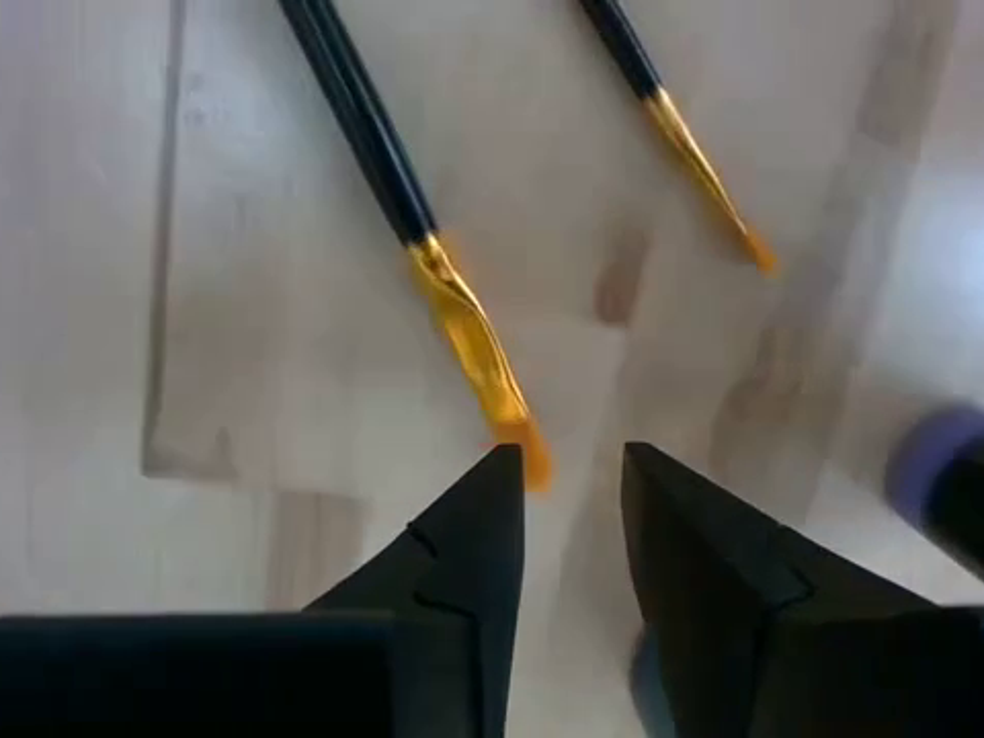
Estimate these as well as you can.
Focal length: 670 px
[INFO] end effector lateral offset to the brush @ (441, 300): Left: 2.6 cm
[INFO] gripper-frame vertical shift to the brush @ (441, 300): Up: 2.4 cm
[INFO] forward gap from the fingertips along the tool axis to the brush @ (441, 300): 2.3 cm
